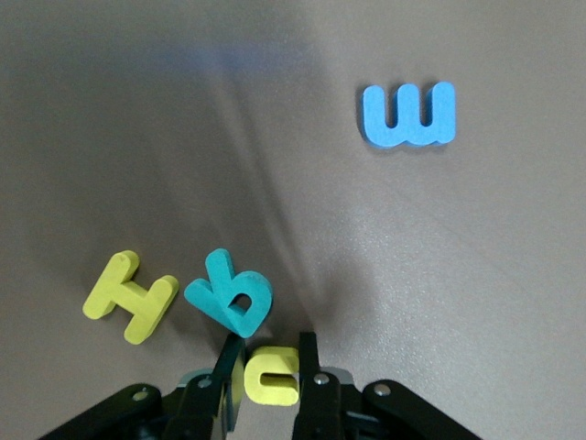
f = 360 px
Depth to the spot at column 62, row 289, please.
[A] 0.155 metres
[B] 0.105 metres
[C] 0.229 metres
A
Tell me if the spot at column 229, row 341 is beyond 0.08 metres from the camera.
[A] Yes
[B] No
A
Give me the range from the camera to the spot at column 47, row 171.
[A] 0.419 metres
[B] 0.151 metres
[C] 0.091 metres
[D] 0.252 metres
B
distance from camera to the spot at column 387, row 64?
[A] 0.148 metres
[B] 0.315 metres
A
Where along the depth axis is the spot at column 554, row 73, counting from the camera?
[A] 0.148 metres
[B] 0.236 metres
[C] 0.092 metres
[D] 0.377 metres
A
Find the distance between the spot at column 453, row 370 and the camera.
[A] 0.448 metres
[B] 0.159 metres
[C] 0.267 metres
[D] 0.753 metres
B
Not the pixel distance, the real one: how far is the spot at column 229, row 341 from the spot at column 47, row 171?
[A] 0.107 metres
[B] 0.027 metres
[C] 0.053 metres
[D] 0.013 metres
A
